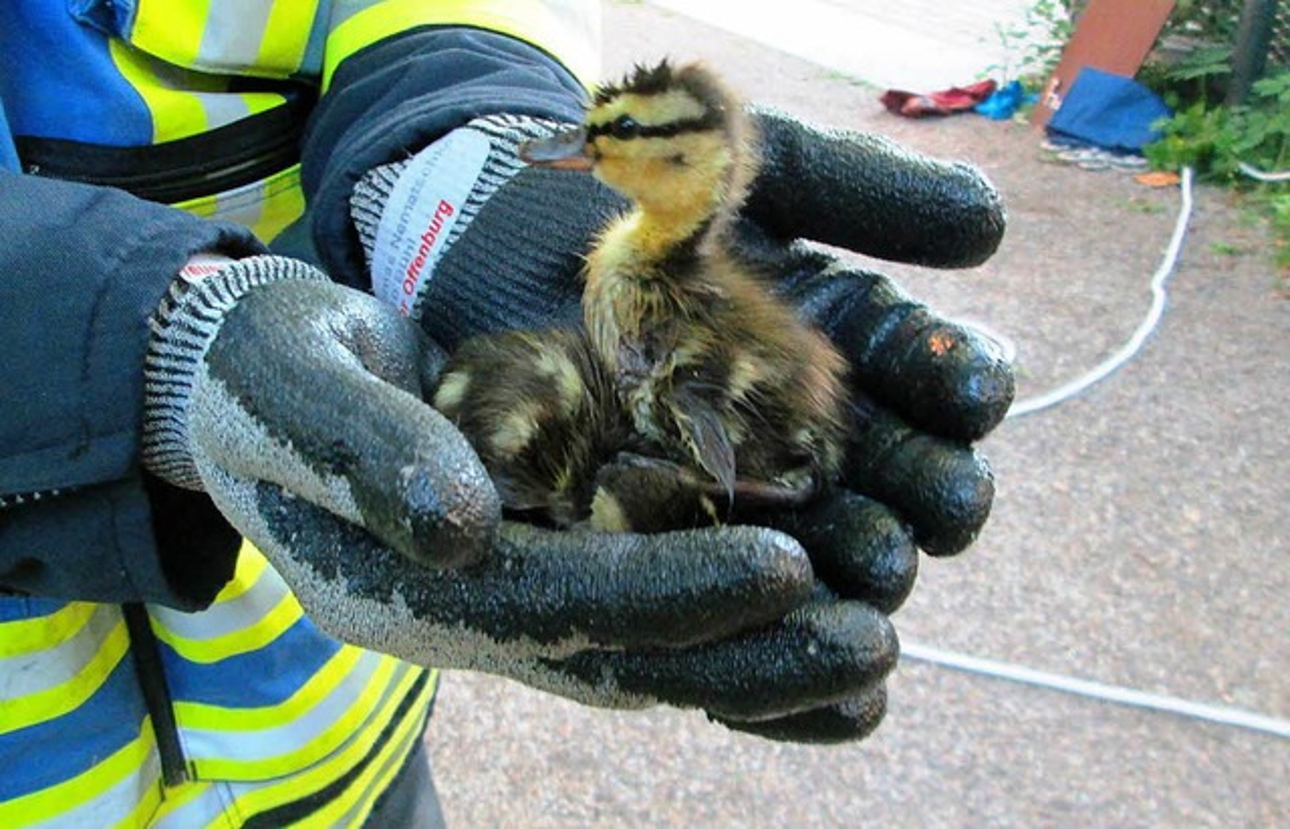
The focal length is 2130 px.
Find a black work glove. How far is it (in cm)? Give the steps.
Location: (436, 523)
Edge pixels: (152, 360), (871, 723)
Size in the image = sqrt((871 - 152)^2 + (723 - 360)^2) = 805 px
Real size ≈ 22.0 cm
Depth = focal length * real size / size in the image = 2130 * 22.0 / 805 = 58.2 cm
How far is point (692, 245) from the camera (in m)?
0.702
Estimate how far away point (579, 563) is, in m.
0.574
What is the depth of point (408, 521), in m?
0.548
